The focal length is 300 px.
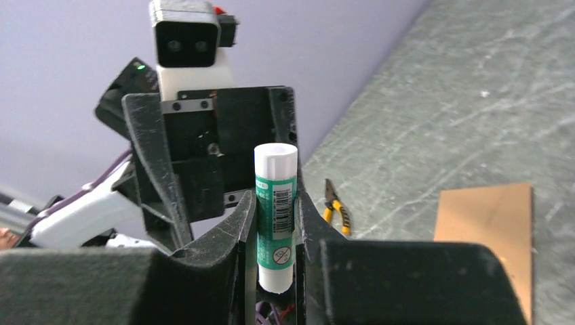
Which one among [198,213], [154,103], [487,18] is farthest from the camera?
[487,18]

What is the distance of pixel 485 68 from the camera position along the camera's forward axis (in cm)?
49.4

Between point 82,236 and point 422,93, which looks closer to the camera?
point 82,236

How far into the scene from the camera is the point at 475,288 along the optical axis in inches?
1.19

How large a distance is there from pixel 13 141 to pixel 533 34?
0.991 metres

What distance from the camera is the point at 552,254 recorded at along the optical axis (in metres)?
0.301

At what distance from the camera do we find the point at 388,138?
0.584 meters

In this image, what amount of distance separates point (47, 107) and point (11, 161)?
144 millimetres

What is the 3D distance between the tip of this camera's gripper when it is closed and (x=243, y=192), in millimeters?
92

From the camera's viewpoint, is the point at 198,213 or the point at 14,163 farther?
the point at 14,163

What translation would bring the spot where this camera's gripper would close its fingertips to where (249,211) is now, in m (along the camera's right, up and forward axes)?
(-0.011, -0.001, -0.037)

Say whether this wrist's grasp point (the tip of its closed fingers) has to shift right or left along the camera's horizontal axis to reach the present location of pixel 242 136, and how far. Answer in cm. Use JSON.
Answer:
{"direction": "left", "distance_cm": 3.3}

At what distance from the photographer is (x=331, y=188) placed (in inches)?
24.82

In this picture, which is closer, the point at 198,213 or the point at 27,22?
the point at 198,213

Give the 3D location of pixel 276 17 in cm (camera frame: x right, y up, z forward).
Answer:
(-3.6, 32.5, 66.4)

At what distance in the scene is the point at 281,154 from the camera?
0.417 ft

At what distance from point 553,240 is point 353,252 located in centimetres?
39.1

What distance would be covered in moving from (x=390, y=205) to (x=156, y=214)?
396 mm

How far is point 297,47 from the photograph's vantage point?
0.700 metres

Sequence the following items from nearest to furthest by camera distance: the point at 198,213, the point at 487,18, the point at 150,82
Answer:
1. the point at 198,213
2. the point at 150,82
3. the point at 487,18

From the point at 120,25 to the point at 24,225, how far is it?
0.464 metres

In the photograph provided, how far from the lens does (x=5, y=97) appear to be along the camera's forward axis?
585 millimetres

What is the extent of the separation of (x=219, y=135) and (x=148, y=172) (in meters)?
0.055

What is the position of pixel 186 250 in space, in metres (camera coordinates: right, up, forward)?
(-0.027, -0.023, 0.075)

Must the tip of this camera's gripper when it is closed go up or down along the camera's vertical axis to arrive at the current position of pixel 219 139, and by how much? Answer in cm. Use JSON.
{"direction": "up", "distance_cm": 3.4}

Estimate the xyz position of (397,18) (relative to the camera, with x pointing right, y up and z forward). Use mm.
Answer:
(272, 370, 758)

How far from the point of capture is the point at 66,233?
385mm
